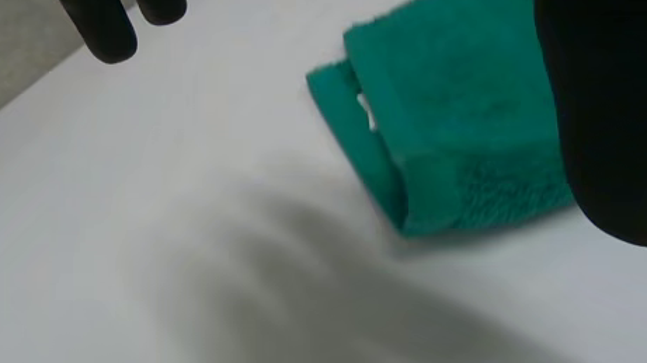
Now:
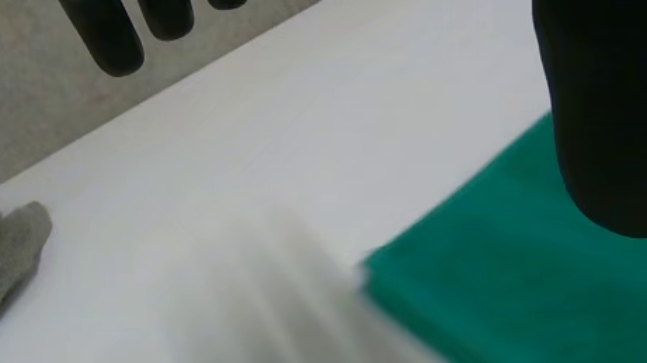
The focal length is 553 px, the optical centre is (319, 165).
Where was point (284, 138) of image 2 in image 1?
[92, 160]
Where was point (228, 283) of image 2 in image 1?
[24, 346]
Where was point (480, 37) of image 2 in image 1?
[286, 12]
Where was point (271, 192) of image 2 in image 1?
[76, 225]
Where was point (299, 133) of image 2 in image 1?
[107, 152]
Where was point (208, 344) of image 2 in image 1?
out of view
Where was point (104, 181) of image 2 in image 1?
out of view
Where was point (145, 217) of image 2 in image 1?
out of view
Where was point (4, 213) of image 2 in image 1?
out of view
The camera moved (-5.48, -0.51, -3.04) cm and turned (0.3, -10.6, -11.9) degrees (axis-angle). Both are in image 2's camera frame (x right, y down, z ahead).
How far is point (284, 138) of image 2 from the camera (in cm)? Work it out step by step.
Match in image 1: (92, 160)
Lens distortion: small
Corrected for the turn = (92, 160) rotated by (-0.3, 10.6, 11.9) degrees = (209, 129)
Disparity in x = 209 - 284 = -75 px
Pixels from centre = 209 - 319 = -110 px
Depth = (focal length * move right - pixels from centre * move ahead) / disparity = (553 * (-5.48) - (-110) * (-3.04)) / (-75) = (-3030.44 - 334.4) / (-75) = -3364.84 / (-75) = 44.9 cm
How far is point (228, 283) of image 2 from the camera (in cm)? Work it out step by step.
Match in image 1: (24, 346)
Lens distortion: small
Corrected for the turn = (24, 346) rotated by (-0.3, 10.6, 11.9) degrees = (116, 285)
Disparity in x = 116 - 228 = -112 px
Pixels from centre = 116 - 319 = -203 px
Depth = (focal length * move right - pixels from centre * move ahead) / disparity = (553 * (-5.48) - (-203) * (-3.04)) / (-112) = (-3030.44 - 617.12) / (-112) = -3647.56 / (-112) = 32.6 cm
